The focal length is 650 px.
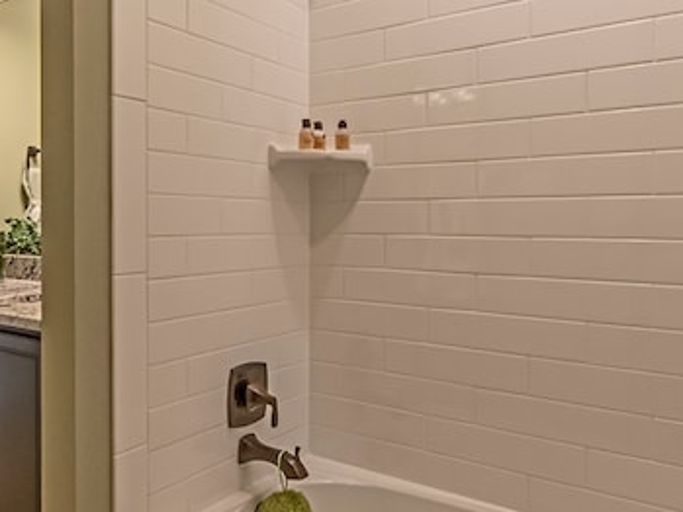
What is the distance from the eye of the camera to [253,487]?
1.59m

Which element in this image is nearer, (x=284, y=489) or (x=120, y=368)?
(x=120, y=368)

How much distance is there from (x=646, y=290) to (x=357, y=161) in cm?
69

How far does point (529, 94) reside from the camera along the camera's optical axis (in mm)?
1525

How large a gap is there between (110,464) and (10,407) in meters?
0.63

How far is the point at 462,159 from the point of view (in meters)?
1.60

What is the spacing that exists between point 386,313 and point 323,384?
281mm

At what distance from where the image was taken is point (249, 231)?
158cm

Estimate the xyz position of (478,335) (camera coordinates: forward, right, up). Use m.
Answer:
(1.61, 0.31, -0.18)

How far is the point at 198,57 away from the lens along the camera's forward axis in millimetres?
1390

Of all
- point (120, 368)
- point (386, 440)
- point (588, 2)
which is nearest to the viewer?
point (120, 368)

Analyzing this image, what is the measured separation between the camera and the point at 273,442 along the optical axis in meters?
1.71

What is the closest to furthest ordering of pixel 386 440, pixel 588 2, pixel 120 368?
pixel 120 368 → pixel 588 2 → pixel 386 440

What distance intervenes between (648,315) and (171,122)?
1.05 meters

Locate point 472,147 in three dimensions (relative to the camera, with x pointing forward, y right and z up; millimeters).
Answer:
(1591, 297, 256)

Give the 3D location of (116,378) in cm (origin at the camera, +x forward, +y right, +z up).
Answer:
(120, -43, -23)

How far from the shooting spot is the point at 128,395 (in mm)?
1226

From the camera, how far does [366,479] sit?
172 cm

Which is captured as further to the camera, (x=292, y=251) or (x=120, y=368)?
(x=292, y=251)

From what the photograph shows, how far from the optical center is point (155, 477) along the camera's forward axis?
131cm

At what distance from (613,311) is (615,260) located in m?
0.11

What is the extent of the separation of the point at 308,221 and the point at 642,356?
2.72 ft

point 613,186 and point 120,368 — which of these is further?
point 613,186
